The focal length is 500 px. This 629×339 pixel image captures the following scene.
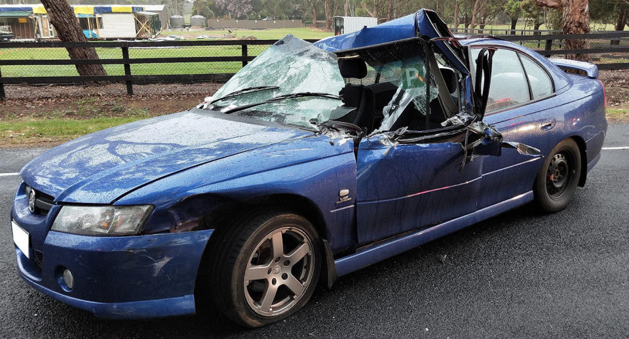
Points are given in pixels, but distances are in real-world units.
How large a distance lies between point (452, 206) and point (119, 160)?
225 cm

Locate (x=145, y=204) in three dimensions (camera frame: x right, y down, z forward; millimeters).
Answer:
(-799, 168, 2355)

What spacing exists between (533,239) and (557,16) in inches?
1619

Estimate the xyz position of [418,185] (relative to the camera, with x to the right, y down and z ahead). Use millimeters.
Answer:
(683, 103, 3268)

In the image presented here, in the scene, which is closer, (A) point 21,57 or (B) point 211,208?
(B) point 211,208

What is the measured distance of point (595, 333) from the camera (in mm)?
2746

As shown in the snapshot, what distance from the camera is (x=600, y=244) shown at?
3.92 m

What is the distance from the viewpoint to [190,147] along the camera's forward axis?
2877 mm

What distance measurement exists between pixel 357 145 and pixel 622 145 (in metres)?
6.03

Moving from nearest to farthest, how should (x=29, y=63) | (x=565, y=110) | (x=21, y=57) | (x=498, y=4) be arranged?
(x=565, y=110) < (x=29, y=63) < (x=21, y=57) < (x=498, y=4)

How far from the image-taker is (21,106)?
11.0 m

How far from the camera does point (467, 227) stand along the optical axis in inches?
161

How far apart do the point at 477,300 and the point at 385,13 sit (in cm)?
7414

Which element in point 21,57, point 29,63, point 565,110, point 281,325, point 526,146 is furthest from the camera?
point 21,57

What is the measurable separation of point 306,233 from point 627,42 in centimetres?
3681

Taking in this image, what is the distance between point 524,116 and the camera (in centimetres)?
395

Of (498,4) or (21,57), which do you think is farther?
(498,4)

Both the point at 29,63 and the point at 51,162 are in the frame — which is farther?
the point at 29,63

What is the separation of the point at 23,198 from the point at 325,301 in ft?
6.28

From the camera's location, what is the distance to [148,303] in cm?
241

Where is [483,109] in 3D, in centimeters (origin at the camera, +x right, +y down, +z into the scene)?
(121, -43, 355)

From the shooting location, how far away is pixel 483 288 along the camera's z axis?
10.7 feet

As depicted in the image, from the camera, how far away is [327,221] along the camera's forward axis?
288cm
